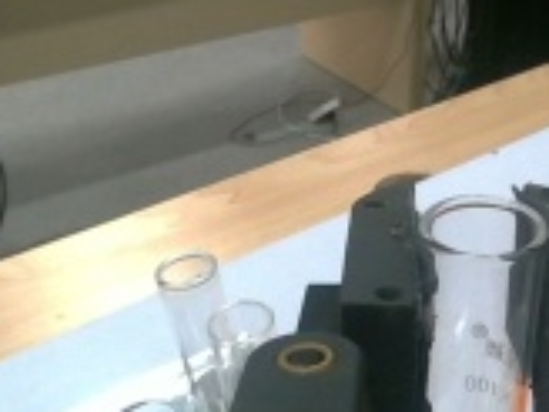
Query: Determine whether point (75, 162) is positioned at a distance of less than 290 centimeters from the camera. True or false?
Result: True.
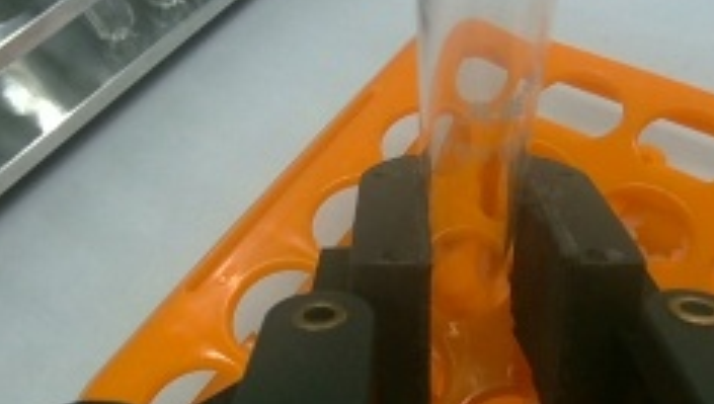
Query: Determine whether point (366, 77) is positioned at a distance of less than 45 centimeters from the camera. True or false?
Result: True.
